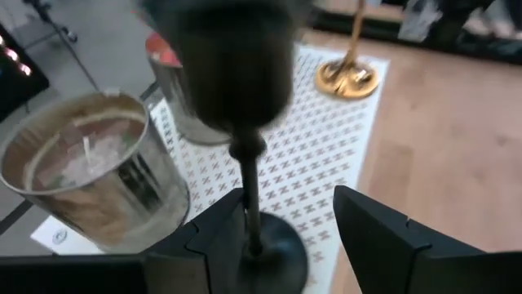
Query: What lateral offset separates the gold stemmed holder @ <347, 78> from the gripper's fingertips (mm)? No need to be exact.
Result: Right: 75 mm
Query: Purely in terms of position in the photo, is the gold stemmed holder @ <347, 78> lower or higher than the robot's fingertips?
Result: Higher
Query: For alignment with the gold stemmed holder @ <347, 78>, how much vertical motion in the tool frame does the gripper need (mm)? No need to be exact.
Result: Up: 31 mm
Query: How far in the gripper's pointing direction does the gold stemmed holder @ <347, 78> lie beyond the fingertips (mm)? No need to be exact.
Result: 182 mm
